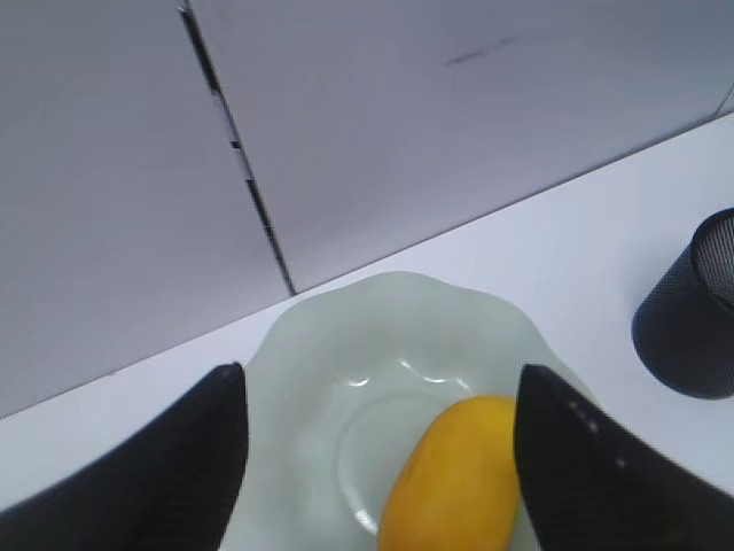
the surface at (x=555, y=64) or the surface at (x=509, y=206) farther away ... surface at (x=509, y=206)
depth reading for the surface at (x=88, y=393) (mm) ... 401
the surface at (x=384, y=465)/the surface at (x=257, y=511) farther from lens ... surface at (x=384, y=465)
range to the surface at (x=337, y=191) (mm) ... 355
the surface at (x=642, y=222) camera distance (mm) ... 442
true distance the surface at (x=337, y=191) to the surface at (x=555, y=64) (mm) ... 156
